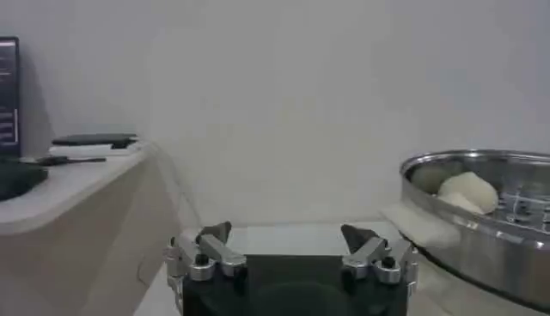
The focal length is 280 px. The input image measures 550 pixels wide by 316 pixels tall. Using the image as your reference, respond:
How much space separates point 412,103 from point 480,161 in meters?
0.210

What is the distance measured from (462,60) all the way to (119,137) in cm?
74.6

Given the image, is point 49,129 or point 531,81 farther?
point 49,129

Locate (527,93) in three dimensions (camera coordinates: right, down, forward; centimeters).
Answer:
(53.9, -14.7, 60.4)

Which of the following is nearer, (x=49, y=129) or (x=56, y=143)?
(x=56, y=143)

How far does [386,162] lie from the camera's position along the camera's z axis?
0.640m

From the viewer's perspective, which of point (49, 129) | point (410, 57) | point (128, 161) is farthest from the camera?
point (49, 129)

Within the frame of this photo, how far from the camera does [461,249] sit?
0.275 m

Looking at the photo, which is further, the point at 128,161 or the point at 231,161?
the point at 231,161

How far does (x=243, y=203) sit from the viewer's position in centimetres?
66.8

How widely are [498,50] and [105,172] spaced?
80.1 cm

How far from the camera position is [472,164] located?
1.464ft

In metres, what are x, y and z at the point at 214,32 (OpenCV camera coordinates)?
(-0.128, -0.269, 0.587)

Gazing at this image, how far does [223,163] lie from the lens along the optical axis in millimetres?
648

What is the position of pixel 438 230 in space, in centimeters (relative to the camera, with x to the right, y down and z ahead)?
(16.2, 6.8, 28.0)

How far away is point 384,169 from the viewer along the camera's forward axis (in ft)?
2.110

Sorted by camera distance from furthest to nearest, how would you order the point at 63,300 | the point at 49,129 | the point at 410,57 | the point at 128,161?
the point at 63,300 → the point at 49,129 → the point at 410,57 → the point at 128,161

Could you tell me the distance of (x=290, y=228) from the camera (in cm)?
65.2

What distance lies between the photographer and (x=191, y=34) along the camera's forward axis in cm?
59.0

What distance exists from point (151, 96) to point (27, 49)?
0.924 feet

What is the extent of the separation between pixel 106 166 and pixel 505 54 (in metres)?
0.824

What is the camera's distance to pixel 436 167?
0.442 metres

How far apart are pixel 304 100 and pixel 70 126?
533 mm
